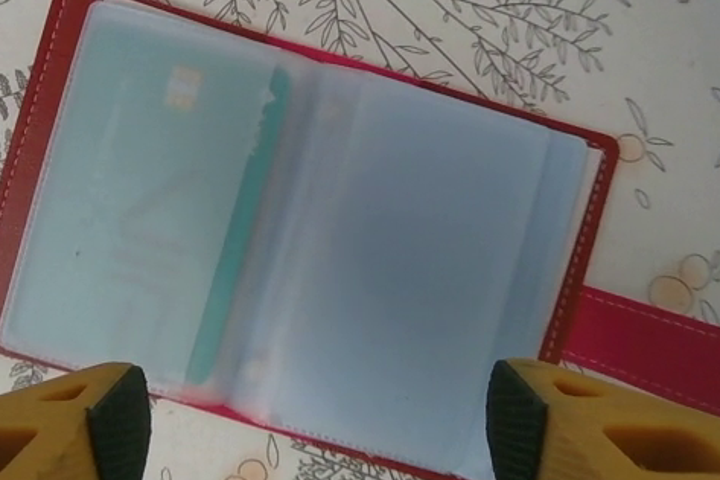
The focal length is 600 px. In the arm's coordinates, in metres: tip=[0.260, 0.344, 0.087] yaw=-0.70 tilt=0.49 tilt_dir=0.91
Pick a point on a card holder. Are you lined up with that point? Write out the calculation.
Card holder: at (283, 220)
Going straight down, the gripper lands at: (322, 309)
Error right in the picture ≈ -0.011 m
Error up in the picture ≈ 0.024 m
Picture right, in the arm's axes = (cos(yaw), sin(yaw)) = (cos(-0.70), sin(-0.70)) = (0.765, -0.644)
Picture up, in the arm's axes = (-sin(yaw), cos(yaw)) = (0.644, 0.765)
Move = error right × picture right + error up × picture up = -0.011 × (0.765, -0.644) + 0.024 × (0.644, 0.765) = (0.007, 0.025) m
New position = tip + move = (0.260, 0.344) + (0.007, 0.025) = (0.267, 0.369) m
Length of the move = √(0.007² + 0.025²) = 0.026 m
Lined up (within 0.02 m)? 0.026 ≥ 0.02, so no
